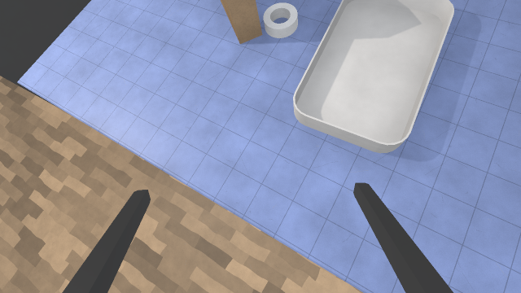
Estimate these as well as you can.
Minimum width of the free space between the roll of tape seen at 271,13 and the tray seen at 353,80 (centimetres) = 5.5
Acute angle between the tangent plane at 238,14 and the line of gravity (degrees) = 0
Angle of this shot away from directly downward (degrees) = 22
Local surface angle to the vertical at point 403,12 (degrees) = 90
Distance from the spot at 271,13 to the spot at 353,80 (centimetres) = 17.2
